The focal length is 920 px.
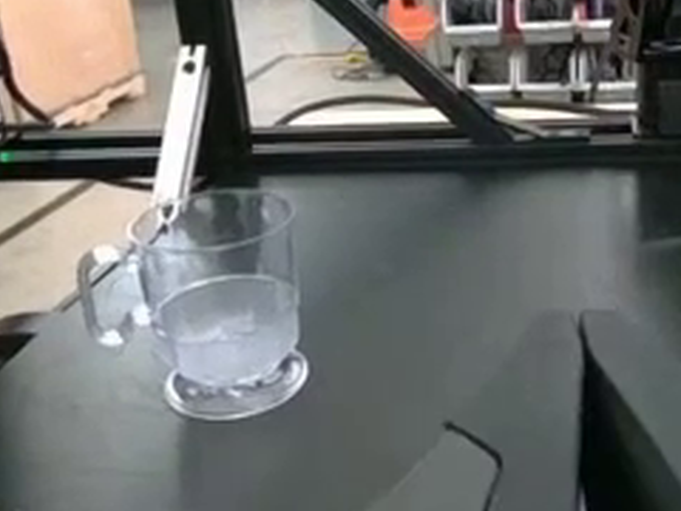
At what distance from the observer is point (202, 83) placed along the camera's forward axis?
69.5 cm

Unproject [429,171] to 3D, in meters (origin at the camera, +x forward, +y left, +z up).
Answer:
(0.696, -0.069, 0.064)

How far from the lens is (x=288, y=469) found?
1.285 feet

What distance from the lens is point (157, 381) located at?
1.527ft

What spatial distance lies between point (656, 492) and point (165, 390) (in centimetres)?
40.1

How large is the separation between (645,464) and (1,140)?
2.604 feet

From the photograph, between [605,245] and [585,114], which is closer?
[605,245]

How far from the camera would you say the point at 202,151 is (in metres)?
0.726

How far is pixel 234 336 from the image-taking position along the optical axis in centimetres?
42.2

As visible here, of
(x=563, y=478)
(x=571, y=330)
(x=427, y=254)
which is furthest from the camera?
(x=427, y=254)

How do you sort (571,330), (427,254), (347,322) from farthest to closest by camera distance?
(427,254) → (347,322) → (571,330)

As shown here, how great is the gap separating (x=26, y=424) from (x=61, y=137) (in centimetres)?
40.7

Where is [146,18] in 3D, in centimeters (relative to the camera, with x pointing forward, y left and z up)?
(381.8, 76.9, 96.2)

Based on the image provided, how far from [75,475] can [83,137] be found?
0.448 meters

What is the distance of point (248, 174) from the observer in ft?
2.398

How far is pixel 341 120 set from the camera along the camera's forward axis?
0.785m

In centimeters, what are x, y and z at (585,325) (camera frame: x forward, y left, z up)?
(9.9, -2.7, -0.8)

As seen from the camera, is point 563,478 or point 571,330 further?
point 571,330

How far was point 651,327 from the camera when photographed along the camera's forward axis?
449 mm

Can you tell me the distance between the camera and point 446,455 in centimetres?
7.0

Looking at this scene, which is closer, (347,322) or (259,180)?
(347,322)

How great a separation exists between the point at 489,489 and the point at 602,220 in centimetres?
53.6
